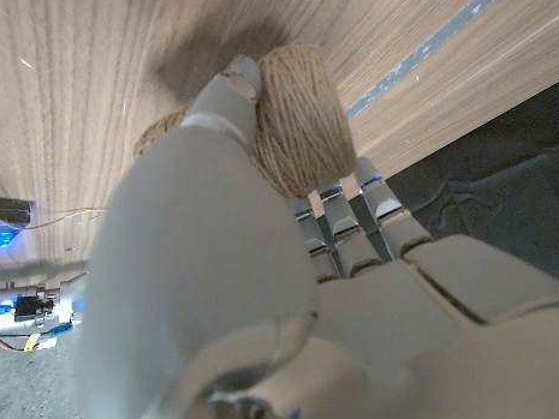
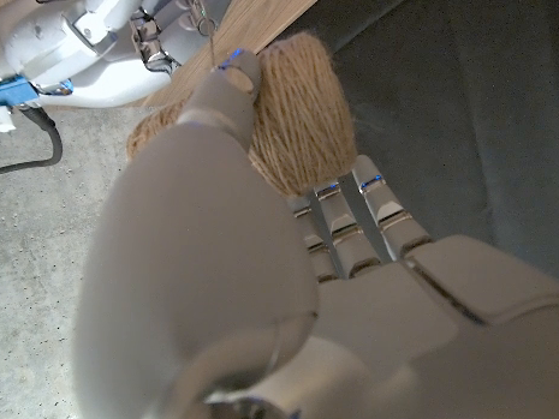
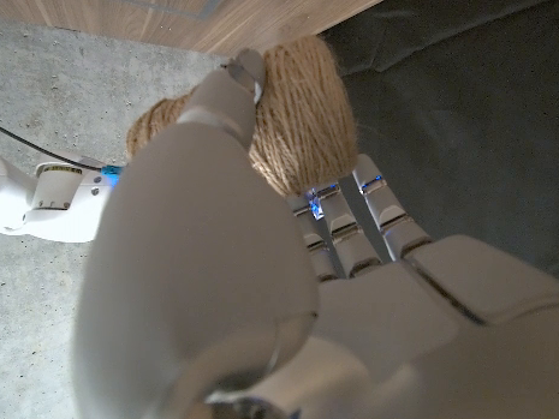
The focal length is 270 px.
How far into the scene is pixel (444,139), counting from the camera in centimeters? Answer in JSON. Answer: {"estimate_cm": 41.7}
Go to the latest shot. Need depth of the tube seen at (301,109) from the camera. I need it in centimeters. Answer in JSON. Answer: {"estimate_cm": 10.7}
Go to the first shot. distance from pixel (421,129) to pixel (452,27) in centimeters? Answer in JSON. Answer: {"estimate_cm": 16.2}
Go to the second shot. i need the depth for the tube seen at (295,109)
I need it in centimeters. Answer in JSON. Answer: {"estimate_cm": 10.7}
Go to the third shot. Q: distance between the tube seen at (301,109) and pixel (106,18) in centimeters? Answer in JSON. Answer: {"estimate_cm": 67.4}
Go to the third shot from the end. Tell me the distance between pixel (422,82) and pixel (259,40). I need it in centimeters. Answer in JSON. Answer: {"estimate_cm": 18.1}
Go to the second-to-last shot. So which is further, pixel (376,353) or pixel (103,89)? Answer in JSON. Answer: {"estimate": "pixel (103,89)"}
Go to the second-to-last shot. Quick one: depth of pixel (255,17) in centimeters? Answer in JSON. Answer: {"estimate_cm": 49.6}
